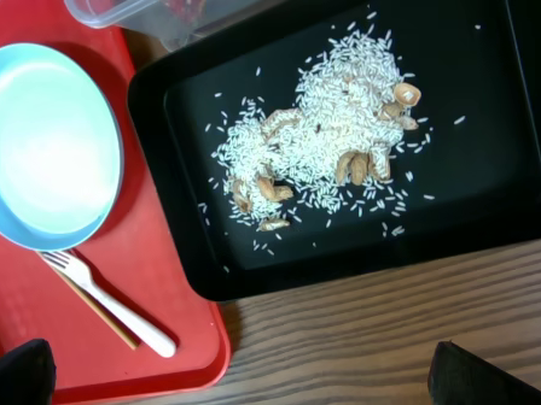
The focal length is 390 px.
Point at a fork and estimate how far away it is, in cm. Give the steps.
Pixel: (60, 259)
Edges: (53, 252), (174, 352)
Size in the image = sqrt((174 - 53)^2 + (352 - 252)^2) = 157 px
Real size ≈ 15.5 cm
Depth = focal length * real size / size in the image = 390 * 15.5 / 157 = 38.5 cm
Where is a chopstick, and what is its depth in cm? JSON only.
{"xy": [106, 318], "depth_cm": 38.2}
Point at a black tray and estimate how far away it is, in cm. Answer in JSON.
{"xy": [504, 168], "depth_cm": 26.3}
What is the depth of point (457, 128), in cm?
26.5
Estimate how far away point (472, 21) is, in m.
0.250
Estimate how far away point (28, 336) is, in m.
0.429
